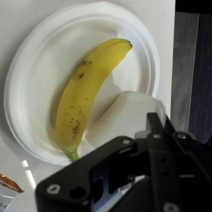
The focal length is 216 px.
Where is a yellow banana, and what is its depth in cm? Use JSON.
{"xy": [82, 91], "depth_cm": 26.1}
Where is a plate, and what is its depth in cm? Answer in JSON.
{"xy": [10, 97], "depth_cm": 23.3}
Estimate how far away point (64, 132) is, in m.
0.274
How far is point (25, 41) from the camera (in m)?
0.222
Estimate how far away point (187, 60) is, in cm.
171.4
